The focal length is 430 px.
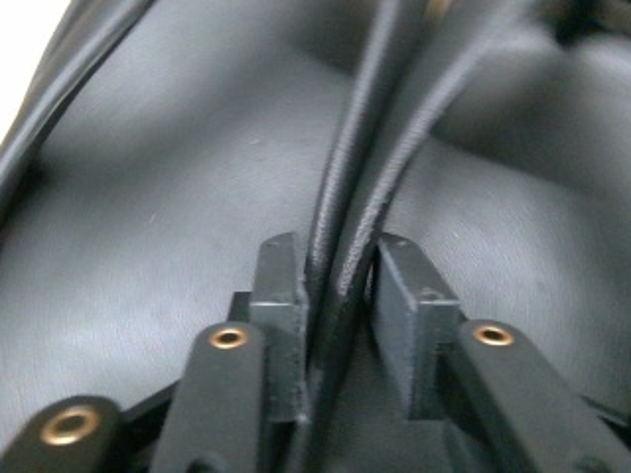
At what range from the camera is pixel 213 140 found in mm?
150

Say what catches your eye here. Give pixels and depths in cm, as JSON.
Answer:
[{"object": "dark footbed", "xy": [180, 198], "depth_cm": 14.5}]

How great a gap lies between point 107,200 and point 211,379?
0.107 meters

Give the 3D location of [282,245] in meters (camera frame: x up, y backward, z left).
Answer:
(-0.002, -0.107, 0.008)

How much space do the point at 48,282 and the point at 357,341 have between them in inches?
4.04

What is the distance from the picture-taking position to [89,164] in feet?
0.490

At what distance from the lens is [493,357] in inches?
2.64

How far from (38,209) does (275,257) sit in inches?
3.97

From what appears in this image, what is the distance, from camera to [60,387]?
0.122m

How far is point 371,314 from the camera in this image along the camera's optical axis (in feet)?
0.346

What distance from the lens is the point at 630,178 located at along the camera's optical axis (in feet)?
0.431

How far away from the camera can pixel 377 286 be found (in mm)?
100

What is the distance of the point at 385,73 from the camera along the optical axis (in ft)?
0.346

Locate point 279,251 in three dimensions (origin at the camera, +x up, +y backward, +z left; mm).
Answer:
(-3, -102, 9)

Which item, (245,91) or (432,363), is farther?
(245,91)

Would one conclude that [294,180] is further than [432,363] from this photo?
Yes

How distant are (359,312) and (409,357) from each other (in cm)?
3.0

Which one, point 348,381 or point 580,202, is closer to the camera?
point 348,381
